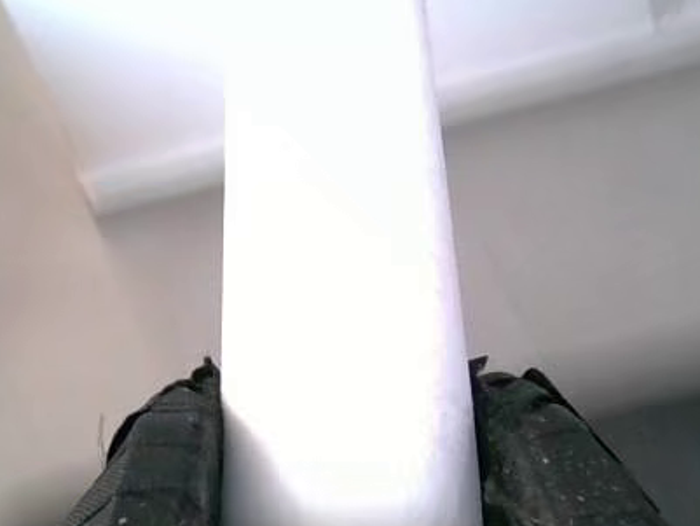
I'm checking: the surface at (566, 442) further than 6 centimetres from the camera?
yes
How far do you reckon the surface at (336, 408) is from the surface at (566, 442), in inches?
Best guess: 1.0 inches.
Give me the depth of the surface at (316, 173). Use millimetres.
I'd estimate 95 millimetres.
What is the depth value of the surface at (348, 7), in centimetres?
It's roughly 10.8 centimetres from the lens.
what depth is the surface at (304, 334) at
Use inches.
Roughly 3.3 inches from the viewpoint.
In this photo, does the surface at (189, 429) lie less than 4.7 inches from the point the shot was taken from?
yes
